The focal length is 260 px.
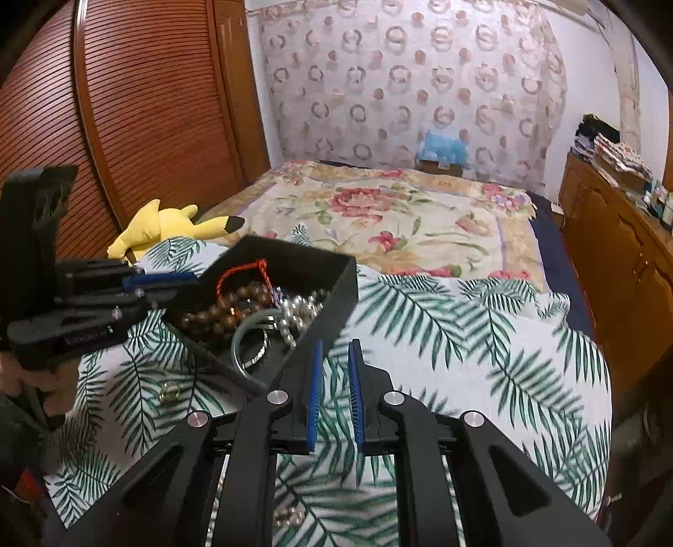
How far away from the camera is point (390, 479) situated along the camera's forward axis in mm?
135

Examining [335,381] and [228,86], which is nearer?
[335,381]

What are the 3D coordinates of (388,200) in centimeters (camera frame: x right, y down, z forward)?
(22.0, -34.5, 101.9)

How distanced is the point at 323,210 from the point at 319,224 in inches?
4.41

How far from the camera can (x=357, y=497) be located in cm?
12.7

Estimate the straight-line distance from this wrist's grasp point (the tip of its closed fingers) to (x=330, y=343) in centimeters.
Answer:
8.3

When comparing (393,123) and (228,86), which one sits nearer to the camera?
(228,86)

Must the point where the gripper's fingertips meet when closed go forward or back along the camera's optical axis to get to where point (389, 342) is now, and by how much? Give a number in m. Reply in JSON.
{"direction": "forward", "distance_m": 0.086}

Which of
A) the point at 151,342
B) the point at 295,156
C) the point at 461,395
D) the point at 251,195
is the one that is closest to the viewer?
the point at 461,395

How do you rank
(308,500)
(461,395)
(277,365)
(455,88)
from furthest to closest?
(455,88) → (277,365) → (461,395) → (308,500)

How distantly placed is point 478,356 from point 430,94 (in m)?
1.896

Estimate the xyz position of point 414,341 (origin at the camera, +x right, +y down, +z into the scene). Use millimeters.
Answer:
(68, 49, 212)

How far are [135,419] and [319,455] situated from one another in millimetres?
186

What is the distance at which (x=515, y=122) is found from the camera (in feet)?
3.898

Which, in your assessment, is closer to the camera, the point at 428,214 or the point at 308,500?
the point at 308,500

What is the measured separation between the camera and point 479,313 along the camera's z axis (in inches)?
8.67

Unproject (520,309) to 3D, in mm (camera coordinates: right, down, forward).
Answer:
(387, 54, 440)

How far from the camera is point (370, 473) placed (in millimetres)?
139

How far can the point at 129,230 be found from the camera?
1.817 ft

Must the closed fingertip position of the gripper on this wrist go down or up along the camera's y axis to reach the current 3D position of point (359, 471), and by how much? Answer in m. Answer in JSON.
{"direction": "down", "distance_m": 0.090}

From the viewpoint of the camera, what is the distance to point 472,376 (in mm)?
179

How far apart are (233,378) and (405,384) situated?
130mm

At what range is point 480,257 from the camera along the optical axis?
69.8 cm

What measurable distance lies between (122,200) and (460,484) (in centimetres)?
110.6

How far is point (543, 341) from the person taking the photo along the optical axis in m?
0.184

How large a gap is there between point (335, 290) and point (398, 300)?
0.085m

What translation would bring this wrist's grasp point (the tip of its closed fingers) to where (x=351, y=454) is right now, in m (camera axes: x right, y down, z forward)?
(0.010, 0.081, 0.022)
